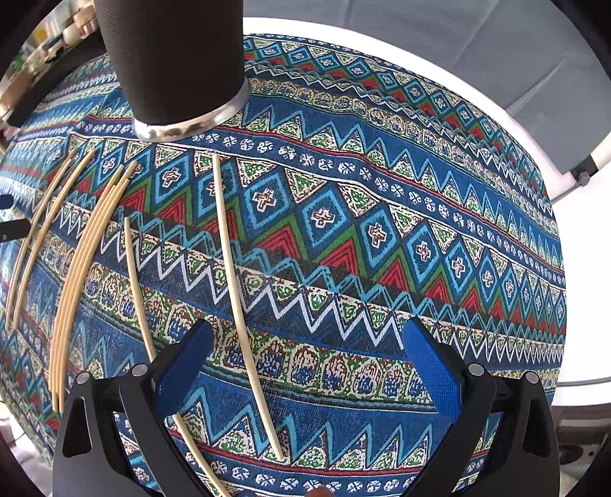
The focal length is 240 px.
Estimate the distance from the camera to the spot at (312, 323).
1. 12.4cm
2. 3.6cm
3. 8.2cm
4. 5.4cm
1. 12.4cm

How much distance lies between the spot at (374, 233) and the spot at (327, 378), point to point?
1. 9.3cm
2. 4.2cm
1. 9.3cm

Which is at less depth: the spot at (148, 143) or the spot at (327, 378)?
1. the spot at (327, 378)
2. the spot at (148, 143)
1. the spot at (327, 378)

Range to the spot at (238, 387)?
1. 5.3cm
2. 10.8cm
2. 10.8cm

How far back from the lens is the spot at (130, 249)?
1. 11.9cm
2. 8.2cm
1. 11.9cm

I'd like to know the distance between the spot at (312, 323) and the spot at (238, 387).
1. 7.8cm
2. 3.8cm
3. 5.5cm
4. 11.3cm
3. 5.5cm

